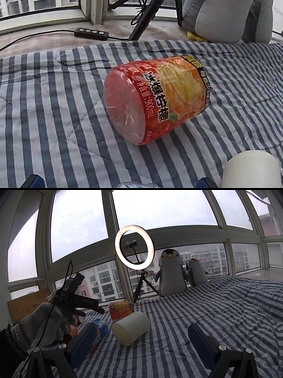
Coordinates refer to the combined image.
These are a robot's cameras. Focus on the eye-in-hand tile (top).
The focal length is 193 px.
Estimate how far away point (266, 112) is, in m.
0.271
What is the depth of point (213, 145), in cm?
22.3
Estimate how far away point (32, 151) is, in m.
0.192
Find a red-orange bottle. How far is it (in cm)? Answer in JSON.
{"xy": [157, 98], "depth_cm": 15.3}
